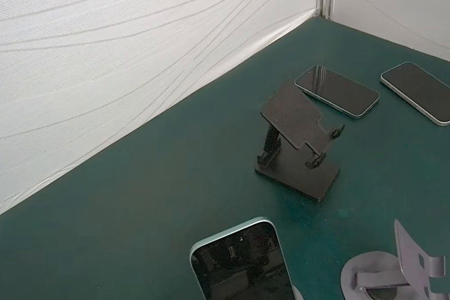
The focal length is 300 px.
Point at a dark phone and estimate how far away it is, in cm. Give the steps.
Position in the image: (343, 94)
Edges: (302, 74), (371, 107)
Span in pixels = sqrt((371 - 302)**2 + (107 - 74)**2) = 76 px
True span ~ 14.5 cm
Depth = focal length * true span / span in pixels = 300 * 14.5 / 76 = 57.2 cm
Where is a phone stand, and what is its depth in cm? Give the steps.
Position in the image: (296, 165)
Edges: (279, 182), (316, 107)
Span in pixels = sqrt((316 - 279)**2 + (182 - 107)**2) = 84 px
True span ~ 11.4 cm
Depth = focal length * true span / span in pixels = 300 * 11.4 / 84 = 40.7 cm
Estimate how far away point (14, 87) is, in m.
0.414
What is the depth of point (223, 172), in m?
0.470
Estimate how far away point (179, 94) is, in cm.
60.5
